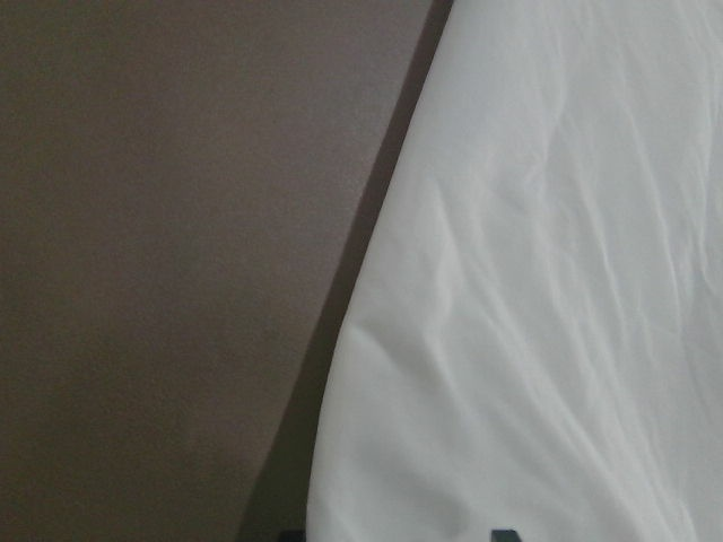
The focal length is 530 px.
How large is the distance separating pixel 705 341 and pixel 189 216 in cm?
28.1

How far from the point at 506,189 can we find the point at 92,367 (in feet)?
0.524

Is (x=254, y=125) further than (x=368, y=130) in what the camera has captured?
No

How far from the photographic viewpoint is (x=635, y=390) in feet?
0.809

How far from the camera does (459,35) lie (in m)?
0.208

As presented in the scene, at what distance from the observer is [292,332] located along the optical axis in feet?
0.516

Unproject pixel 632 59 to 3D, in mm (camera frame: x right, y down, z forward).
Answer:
(142, -113, 276)

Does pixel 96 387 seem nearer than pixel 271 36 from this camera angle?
Yes

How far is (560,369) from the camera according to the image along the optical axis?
0.711 ft

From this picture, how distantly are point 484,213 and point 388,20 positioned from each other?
7.9 cm

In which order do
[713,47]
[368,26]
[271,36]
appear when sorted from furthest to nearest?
[713,47], [368,26], [271,36]

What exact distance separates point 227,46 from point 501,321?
5.27 inches

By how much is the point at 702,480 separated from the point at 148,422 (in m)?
0.278

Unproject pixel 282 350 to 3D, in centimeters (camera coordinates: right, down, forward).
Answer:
(-2.3, 2.3, 15.5)

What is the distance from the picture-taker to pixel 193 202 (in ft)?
0.476

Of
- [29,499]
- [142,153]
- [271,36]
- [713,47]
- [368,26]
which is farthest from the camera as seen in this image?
[713,47]

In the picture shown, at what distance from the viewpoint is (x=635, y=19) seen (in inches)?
11.14

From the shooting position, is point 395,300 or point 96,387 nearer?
point 96,387

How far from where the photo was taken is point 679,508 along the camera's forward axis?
0.257 metres

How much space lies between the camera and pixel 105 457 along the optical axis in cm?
12.7

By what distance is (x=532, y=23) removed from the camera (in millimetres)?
233

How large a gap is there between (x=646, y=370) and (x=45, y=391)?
24.9cm

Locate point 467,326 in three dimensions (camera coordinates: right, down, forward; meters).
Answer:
(0.038, 0.019, 0.191)
